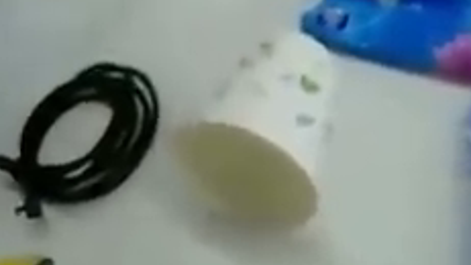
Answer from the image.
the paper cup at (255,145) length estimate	8.4 centimeters.
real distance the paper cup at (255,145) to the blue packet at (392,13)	15.6 centimeters.
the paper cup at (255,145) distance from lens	16.5 centimeters.
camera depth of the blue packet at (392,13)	27.9 centimeters.
